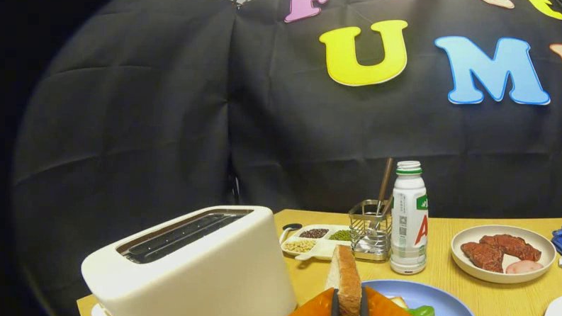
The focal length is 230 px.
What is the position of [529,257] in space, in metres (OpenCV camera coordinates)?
(0.390, 0.173, 0.162)

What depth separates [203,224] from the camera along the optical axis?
235 millimetres

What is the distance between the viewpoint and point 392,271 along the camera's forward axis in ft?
0.991

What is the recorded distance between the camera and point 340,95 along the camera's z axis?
70.3 cm

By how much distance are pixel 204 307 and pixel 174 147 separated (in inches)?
29.72

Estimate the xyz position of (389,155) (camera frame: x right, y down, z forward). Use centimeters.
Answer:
(31.3, -1.5, 61.6)

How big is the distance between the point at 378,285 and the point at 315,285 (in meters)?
0.108

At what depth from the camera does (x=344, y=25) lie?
2.318 ft

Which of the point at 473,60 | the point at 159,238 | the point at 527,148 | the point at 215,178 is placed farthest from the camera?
the point at 215,178

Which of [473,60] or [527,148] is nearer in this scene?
[527,148]

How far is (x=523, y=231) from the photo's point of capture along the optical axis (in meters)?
0.229

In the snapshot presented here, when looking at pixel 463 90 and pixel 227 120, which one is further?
pixel 227 120

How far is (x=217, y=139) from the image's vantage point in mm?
923

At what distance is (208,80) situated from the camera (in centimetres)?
88.7

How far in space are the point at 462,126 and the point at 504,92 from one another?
20.9 centimetres

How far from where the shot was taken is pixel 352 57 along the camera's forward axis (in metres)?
0.686

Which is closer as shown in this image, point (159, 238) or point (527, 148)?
point (159, 238)

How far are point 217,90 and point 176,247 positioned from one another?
884mm

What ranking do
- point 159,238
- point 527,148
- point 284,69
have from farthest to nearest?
point 284,69 → point 527,148 → point 159,238

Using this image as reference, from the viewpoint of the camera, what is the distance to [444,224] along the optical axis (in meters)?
0.437

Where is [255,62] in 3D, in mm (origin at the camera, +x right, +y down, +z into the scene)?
(-139, -463, 893)

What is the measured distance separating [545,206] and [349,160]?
682 mm

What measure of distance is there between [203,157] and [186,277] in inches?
30.67
